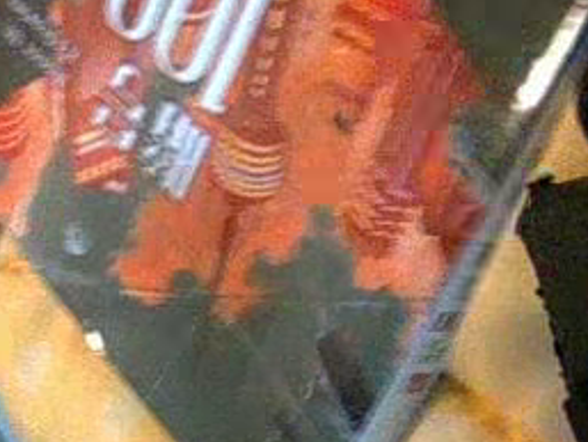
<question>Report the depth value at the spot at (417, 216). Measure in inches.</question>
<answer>4.8</answer>
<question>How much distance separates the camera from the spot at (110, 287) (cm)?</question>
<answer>16.9</answer>
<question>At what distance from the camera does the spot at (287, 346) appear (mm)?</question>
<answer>138</answer>
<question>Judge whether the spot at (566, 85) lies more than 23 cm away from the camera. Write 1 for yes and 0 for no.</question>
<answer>0</answer>
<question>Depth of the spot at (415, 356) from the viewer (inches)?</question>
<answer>4.8</answer>
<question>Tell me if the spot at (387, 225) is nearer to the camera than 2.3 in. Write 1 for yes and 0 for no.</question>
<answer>0</answer>
